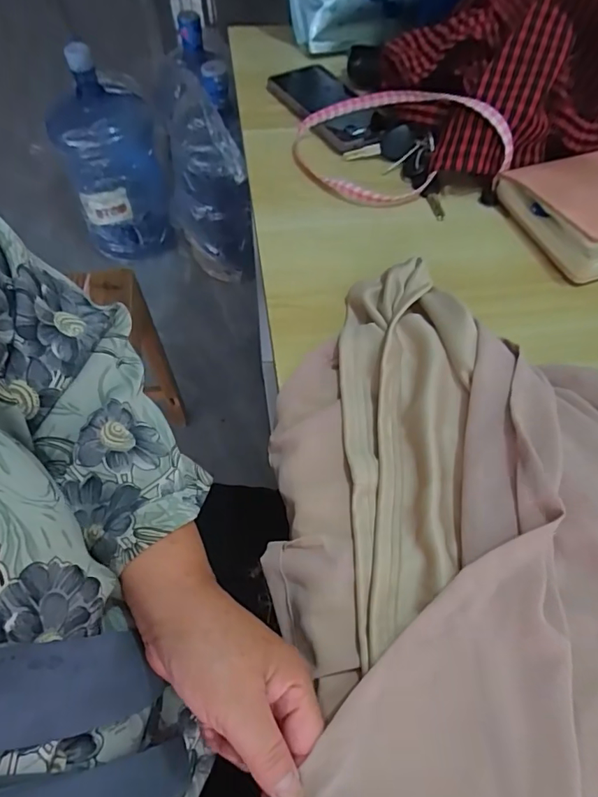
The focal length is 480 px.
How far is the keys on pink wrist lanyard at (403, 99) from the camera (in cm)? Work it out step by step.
Edges: (303, 174), (499, 112)
Physical span ~ 21.6 cm
Span in pixels = sqrt((499 - 303)**2 + (174 - 112)**2) = 206 px
Distance from the camera = focal length * physical span / span in pixels = 480 * 21.6 / 206 = 50.3 cm
